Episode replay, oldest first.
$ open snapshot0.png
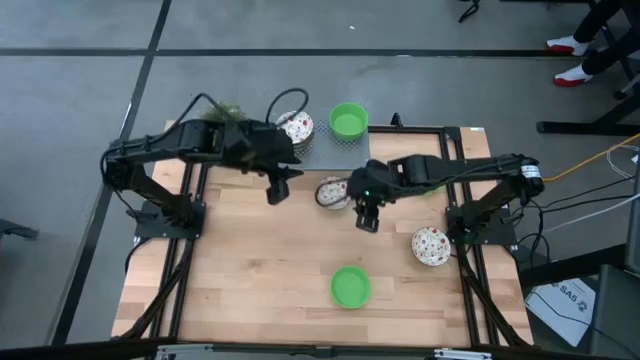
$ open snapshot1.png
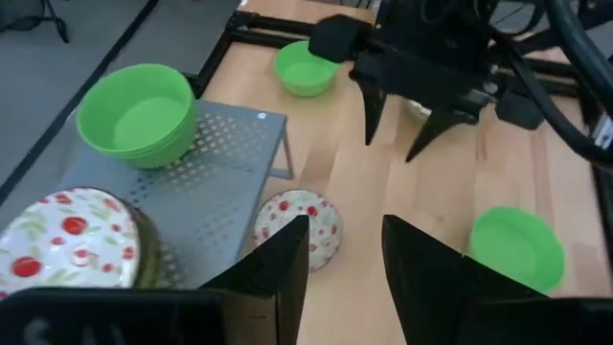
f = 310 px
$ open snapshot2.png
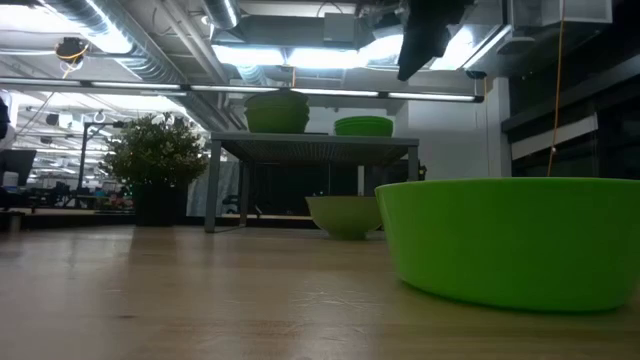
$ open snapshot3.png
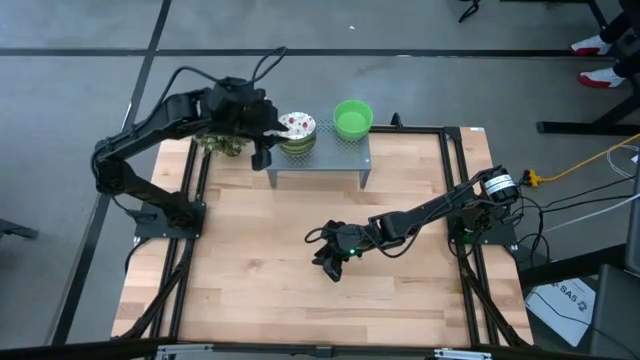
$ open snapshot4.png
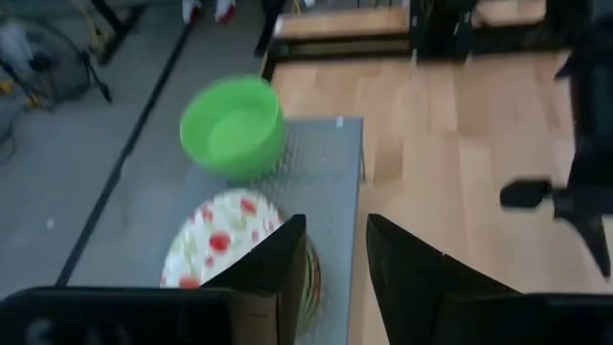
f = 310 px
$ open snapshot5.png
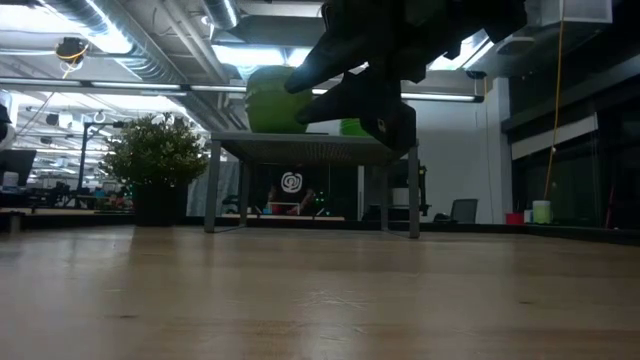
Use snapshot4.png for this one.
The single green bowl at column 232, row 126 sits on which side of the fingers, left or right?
left
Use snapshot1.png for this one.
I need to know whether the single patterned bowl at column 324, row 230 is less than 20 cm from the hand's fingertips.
no
